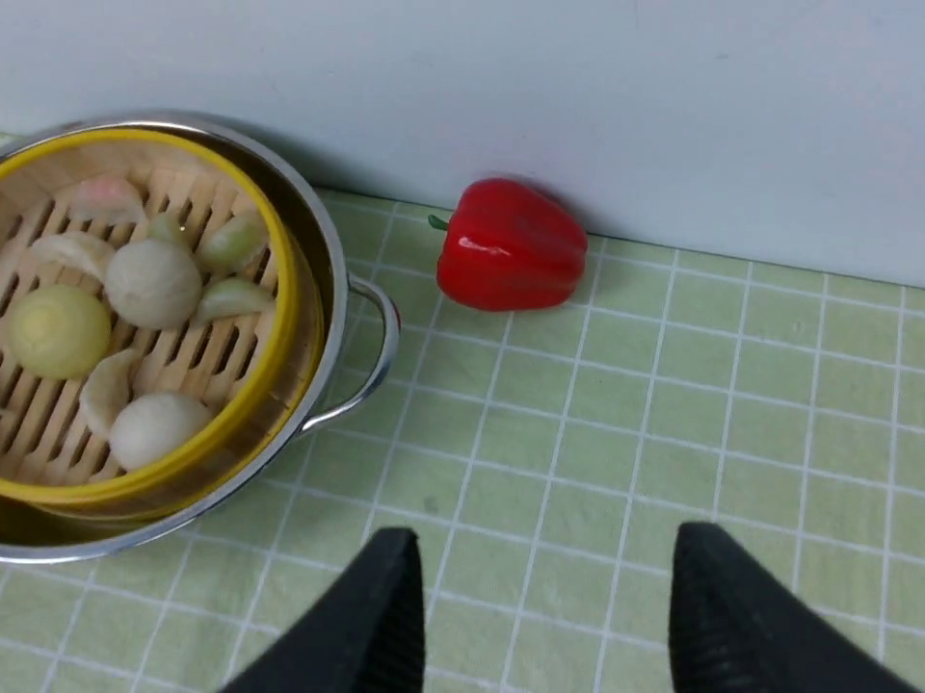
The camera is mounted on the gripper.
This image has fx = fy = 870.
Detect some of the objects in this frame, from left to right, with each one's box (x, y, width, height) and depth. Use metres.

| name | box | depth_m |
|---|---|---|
| yellow-green round bun | [6, 284, 105, 95] | 0.448 |
| pink dumpling | [68, 175, 77, 50] | 0.508 |
| white round dumpling | [104, 238, 98, 92] | 0.456 |
| white round dumpling | [109, 391, 103, 81] | 0.441 |
| red bell pepper | [429, 178, 159, 134] | 0.501 |

